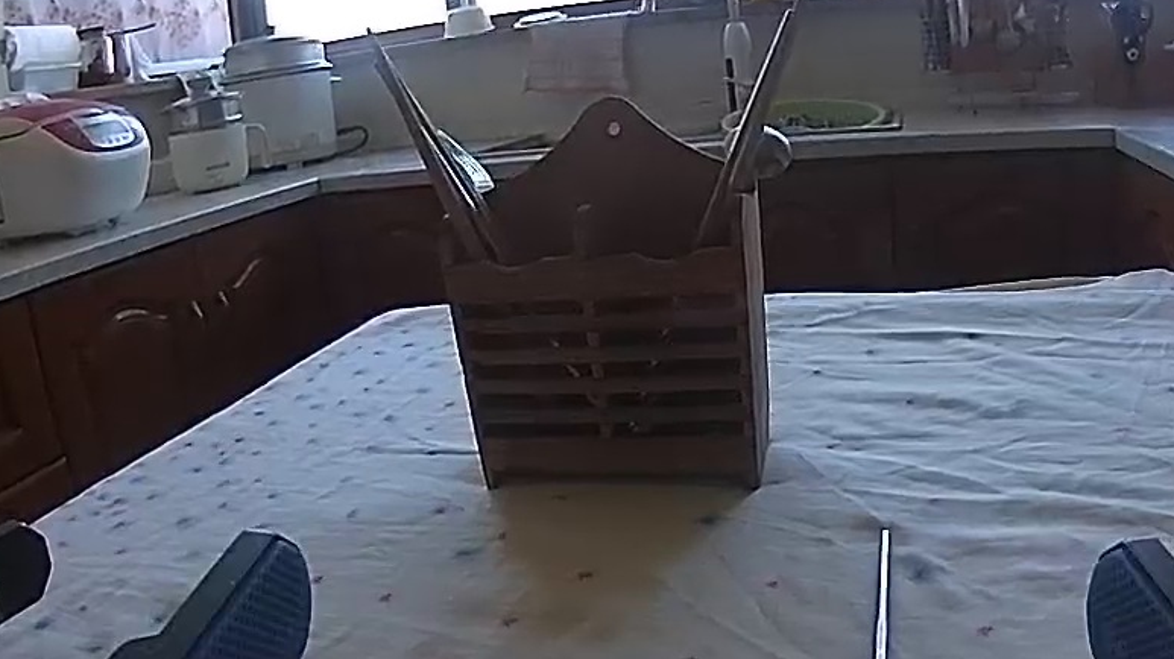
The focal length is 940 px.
**If the rice cooker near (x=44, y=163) were nudged toward the picture's centre line, which way would it travel, left or right?
A) right
B) left**
A

**Suppose a fan blew on the rice cooker from the side that faces away from the centre of the picture. Which way would it get pushed, right or left?
A) right
B) left**
A

